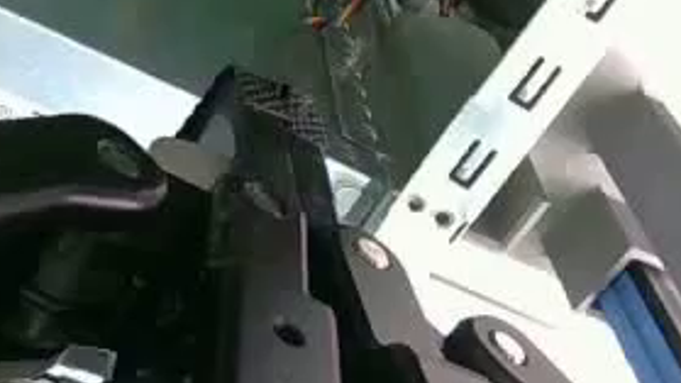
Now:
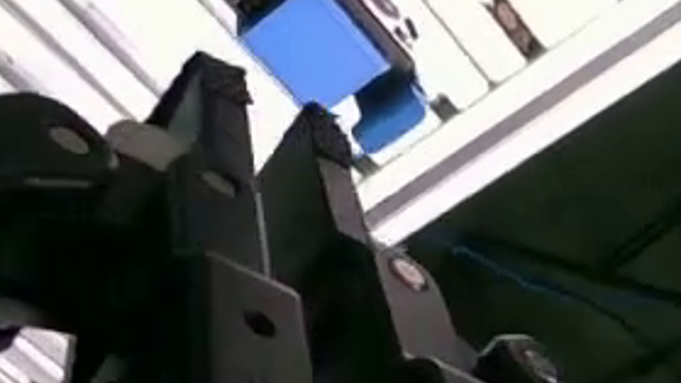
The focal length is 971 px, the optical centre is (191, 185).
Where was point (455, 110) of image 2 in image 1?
out of view
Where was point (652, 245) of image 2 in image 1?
out of view
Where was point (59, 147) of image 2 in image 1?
on the gripper
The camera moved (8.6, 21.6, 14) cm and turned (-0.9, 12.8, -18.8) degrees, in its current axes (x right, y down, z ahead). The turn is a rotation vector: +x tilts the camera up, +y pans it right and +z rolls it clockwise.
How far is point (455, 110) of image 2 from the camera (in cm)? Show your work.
Same point in image 1: out of view, so can't triangulate
Estimated depth ≈ 39.2 cm
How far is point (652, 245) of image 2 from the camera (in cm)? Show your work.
Same point in image 1: out of view, so can't triangulate
Estimated depth ≈ 138.1 cm
